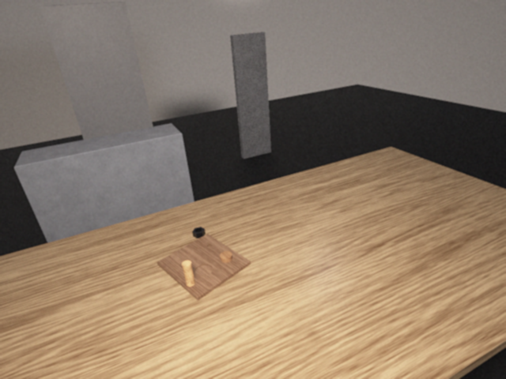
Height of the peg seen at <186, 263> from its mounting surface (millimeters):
60
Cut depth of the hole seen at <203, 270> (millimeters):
4
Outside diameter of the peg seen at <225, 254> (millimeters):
31
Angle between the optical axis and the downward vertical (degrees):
62
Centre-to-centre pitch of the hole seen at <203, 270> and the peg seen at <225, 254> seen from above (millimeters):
66
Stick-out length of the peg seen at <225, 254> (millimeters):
12
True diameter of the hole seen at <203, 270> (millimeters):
45
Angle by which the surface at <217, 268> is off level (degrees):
0
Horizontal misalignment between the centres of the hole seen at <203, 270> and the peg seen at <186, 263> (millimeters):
50
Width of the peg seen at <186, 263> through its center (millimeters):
21
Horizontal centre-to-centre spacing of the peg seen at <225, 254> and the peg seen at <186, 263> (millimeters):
113
